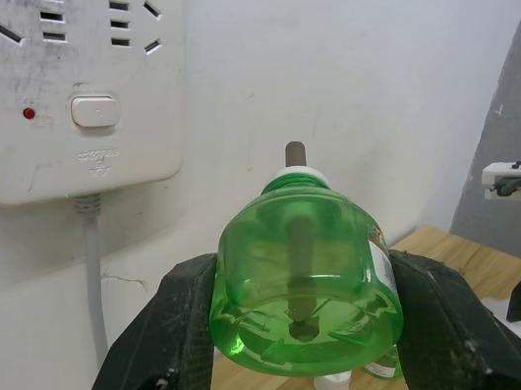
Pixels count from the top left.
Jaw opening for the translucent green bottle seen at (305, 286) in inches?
Width-wise, the translucent green bottle seen at (305, 286) comes in at 1.5 inches.

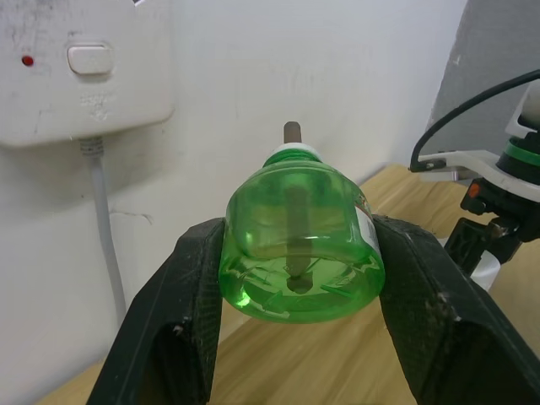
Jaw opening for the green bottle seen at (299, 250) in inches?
Width-wise, the green bottle seen at (299, 250) comes in at 1.5 inches.

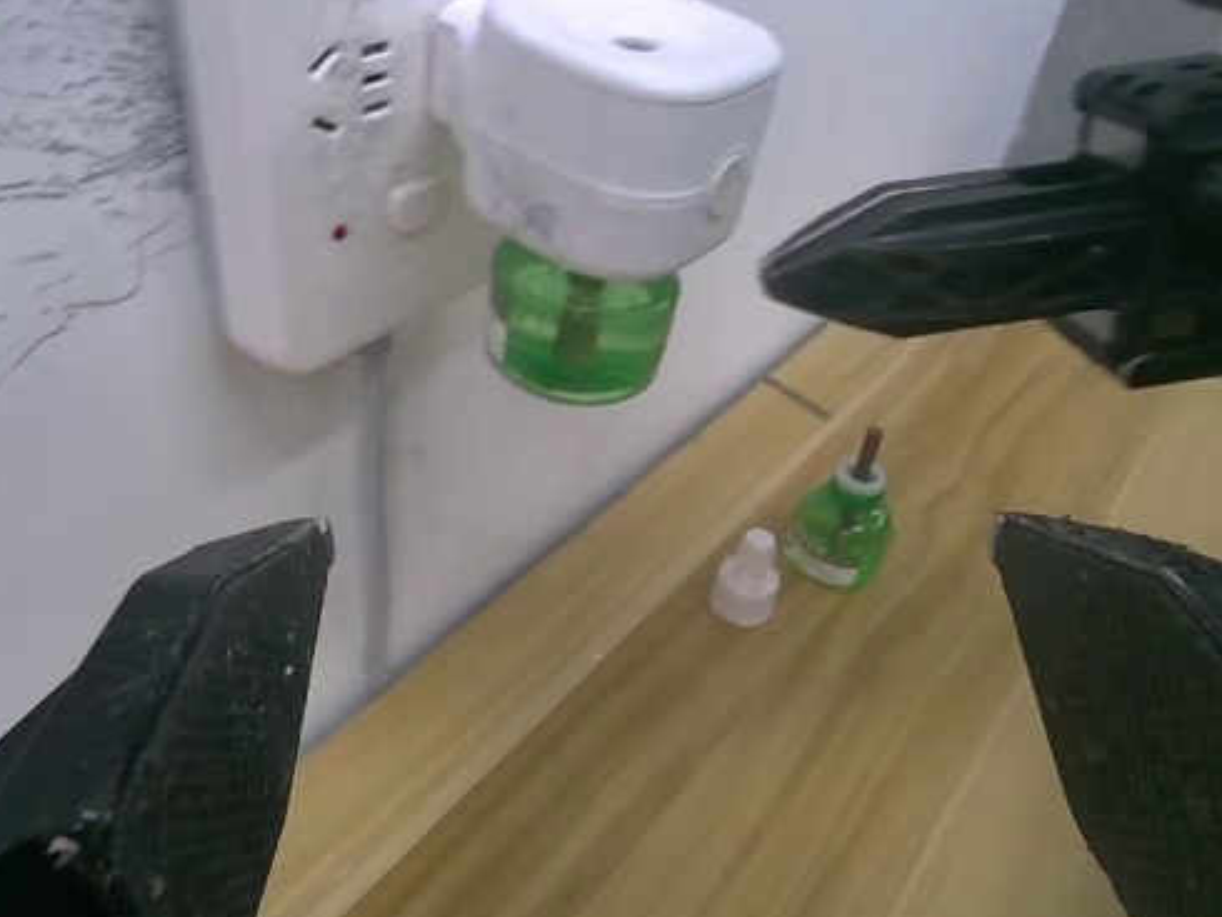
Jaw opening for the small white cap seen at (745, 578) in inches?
Width-wise, the small white cap seen at (745, 578) comes in at 1.0 inches.

